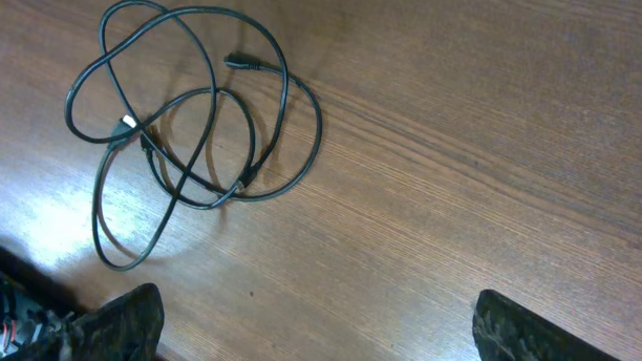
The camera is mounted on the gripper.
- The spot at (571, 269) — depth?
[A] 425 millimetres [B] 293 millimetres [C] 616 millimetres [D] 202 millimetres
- [B]
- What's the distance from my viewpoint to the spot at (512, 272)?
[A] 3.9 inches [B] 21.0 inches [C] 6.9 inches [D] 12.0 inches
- [D]
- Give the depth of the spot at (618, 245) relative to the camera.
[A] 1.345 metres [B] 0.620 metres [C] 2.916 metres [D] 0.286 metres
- [D]
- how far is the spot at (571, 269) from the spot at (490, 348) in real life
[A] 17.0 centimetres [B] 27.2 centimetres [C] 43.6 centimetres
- [B]
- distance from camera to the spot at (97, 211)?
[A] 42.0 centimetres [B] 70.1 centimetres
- [A]
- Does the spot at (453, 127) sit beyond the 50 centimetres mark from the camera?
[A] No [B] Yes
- [A]
